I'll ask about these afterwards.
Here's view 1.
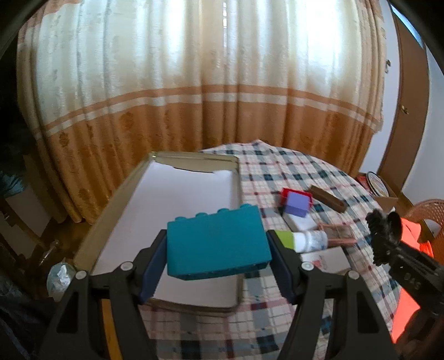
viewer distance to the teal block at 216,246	96 mm
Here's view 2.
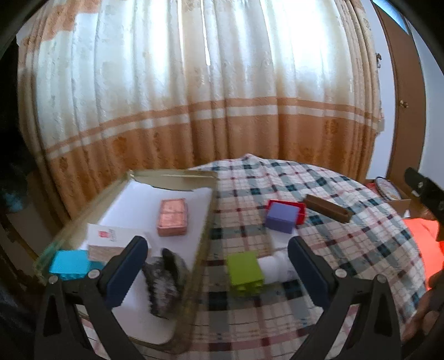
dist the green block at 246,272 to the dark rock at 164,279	78 mm
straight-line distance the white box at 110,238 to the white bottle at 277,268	183 mm
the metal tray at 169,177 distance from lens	333 mm
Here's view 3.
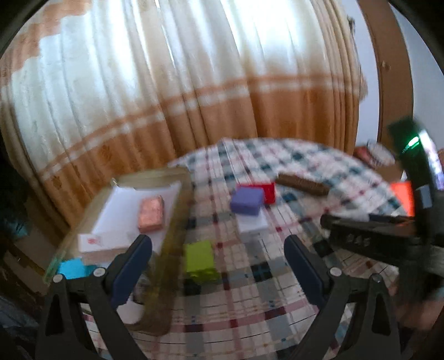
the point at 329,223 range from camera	153 mm
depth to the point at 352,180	233 mm
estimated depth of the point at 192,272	161 mm
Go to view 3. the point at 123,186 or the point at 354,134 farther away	the point at 354,134
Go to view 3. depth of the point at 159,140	618 mm
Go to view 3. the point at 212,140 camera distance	619 mm
